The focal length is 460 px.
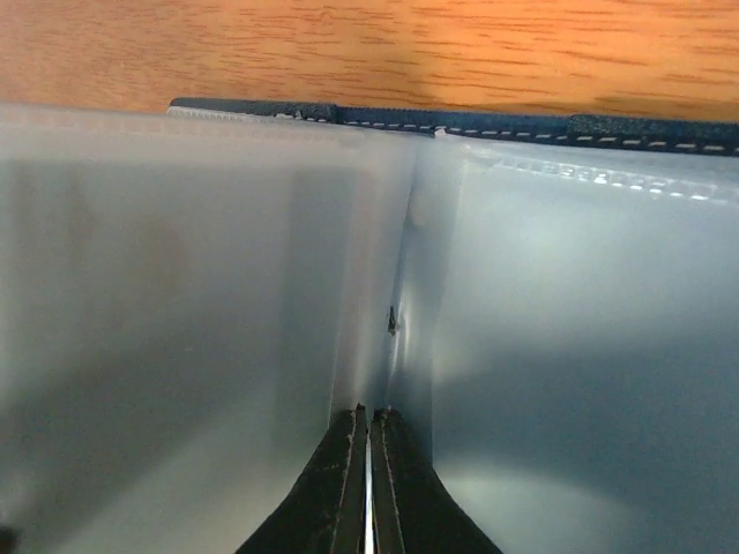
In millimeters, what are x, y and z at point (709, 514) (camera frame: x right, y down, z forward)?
(48, 34, 63)

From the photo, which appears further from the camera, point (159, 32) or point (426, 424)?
point (159, 32)

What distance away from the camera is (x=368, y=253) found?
0.273 ft

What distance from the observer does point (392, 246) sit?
0.273 ft

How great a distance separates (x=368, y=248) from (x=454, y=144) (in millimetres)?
23

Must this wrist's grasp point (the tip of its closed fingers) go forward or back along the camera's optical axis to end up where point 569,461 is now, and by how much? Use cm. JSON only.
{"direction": "back", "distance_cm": 2.2}

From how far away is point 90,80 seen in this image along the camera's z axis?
0.494 feet

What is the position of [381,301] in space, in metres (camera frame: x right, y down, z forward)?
(0.003, 0.005, 0.085)

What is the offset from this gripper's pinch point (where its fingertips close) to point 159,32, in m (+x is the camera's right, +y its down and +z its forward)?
(-0.058, -0.100, 0.029)

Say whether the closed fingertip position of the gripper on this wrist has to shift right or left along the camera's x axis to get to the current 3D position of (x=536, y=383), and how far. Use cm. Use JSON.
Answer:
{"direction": "right", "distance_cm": 2.7}

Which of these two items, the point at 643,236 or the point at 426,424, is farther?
the point at 426,424

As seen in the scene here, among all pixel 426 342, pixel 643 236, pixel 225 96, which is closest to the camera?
pixel 643 236

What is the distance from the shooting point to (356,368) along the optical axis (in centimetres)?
8.9

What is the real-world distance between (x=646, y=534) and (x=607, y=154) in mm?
58

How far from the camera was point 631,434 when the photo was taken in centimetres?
6.7

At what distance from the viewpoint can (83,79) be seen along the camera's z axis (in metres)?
0.15

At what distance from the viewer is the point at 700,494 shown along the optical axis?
0.06 meters

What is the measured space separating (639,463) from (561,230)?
3.7cm

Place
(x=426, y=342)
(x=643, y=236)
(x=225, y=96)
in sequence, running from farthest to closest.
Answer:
(x=225, y=96), (x=426, y=342), (x=643, y=236)

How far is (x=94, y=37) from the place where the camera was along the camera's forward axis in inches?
5.68

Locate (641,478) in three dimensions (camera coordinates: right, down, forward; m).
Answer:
(0.041, 0.031, 0.067)

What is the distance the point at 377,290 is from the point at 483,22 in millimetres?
48

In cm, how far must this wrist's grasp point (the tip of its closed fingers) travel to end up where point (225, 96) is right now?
8.7

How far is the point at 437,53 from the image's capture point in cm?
7.9

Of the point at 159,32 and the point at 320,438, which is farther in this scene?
the point at 159,32

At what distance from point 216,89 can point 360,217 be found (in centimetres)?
6.1
